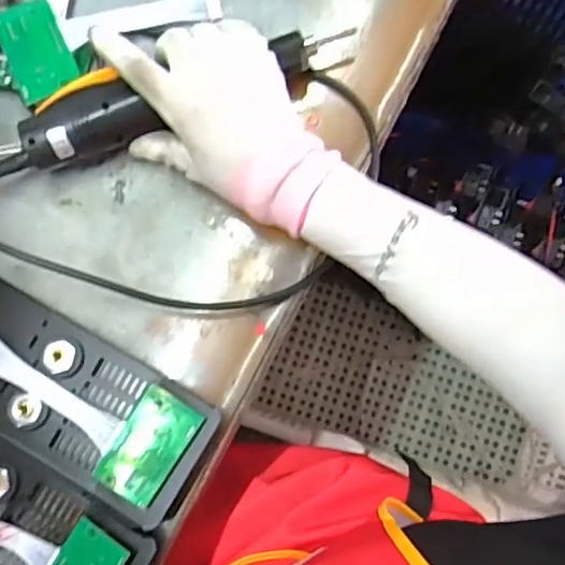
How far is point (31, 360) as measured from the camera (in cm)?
42.9

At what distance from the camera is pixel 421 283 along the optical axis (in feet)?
1.279

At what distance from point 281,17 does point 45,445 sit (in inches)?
14.47

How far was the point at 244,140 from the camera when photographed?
41.2 cm

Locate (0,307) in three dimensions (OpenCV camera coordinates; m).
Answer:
(-0.206, 0.020, 0.437)

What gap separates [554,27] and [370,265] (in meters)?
1.019

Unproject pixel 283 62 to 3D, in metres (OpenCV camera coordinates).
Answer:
(0.000, -0.153, 0.451)

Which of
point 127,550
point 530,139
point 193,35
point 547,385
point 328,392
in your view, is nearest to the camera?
point 547,385

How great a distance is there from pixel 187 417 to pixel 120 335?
0.087 metres

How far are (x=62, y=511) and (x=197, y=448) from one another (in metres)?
0.111

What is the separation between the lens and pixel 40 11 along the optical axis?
0.474 metres

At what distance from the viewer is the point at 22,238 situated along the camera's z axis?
455 millimetres

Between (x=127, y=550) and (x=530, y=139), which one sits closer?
(x=127, y=550)

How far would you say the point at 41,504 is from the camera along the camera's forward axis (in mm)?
412

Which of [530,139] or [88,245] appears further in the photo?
[530,139]

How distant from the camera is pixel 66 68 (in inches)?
18.14

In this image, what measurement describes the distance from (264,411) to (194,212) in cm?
27.9

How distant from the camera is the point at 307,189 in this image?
412mm

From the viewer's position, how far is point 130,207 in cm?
46.5

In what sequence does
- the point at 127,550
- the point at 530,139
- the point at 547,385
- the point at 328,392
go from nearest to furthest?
the point at 547,385 → the point at 127,550 → the point at 328,392 → the point at 530,139

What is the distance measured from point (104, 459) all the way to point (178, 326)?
0.358ft

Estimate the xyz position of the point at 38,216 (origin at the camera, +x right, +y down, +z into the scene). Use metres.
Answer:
(-0.185, -0.048, 0.463)
